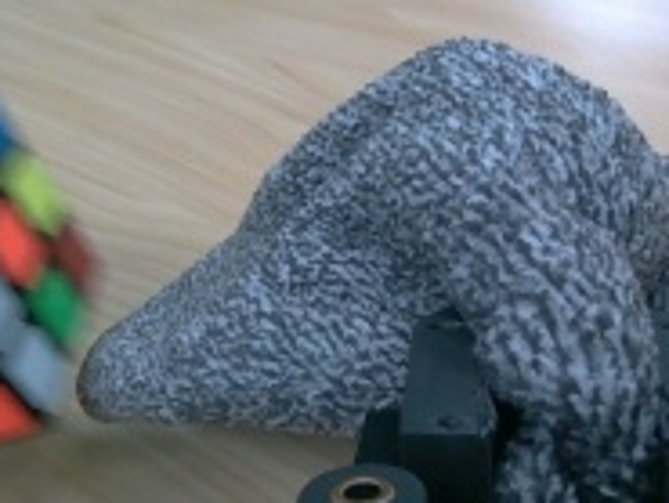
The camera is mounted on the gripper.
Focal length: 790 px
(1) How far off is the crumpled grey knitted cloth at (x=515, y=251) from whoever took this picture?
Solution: Approx. 8.4 cm.
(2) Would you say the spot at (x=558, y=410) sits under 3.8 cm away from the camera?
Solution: No.
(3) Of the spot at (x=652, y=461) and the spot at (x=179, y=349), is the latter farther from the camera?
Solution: Yes.
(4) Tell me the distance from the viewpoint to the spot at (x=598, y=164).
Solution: Approx. 9.3 cm.
